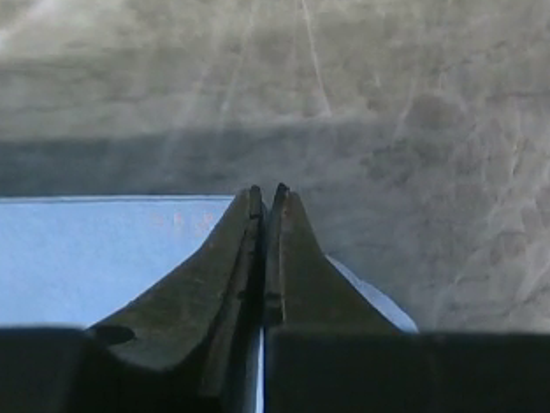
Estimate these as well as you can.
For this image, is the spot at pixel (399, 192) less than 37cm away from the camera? Yes
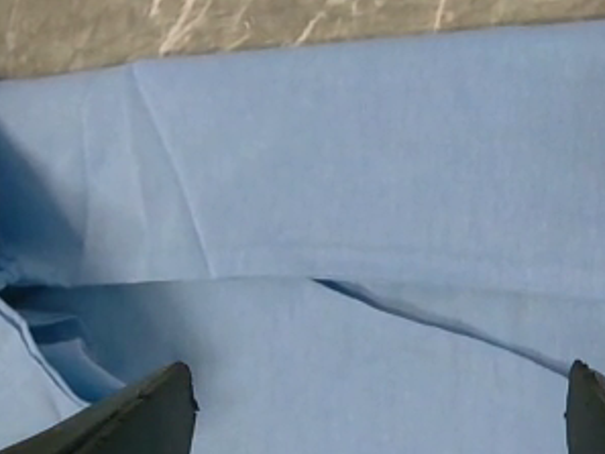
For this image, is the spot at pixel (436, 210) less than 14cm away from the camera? No
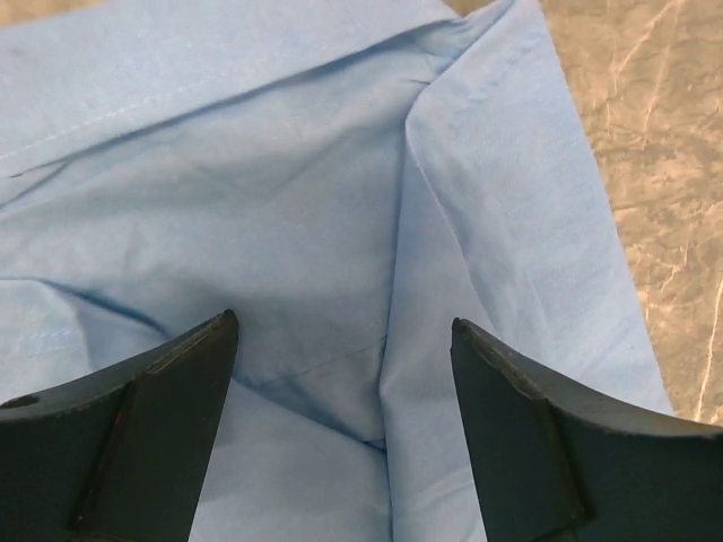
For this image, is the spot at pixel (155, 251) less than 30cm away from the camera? Yes
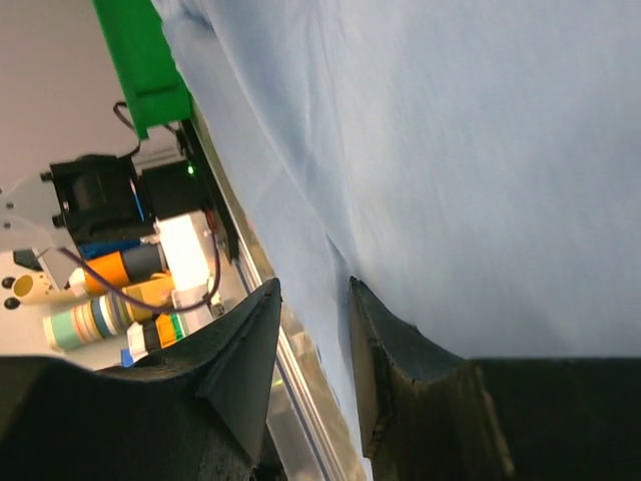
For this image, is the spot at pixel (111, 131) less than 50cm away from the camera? No
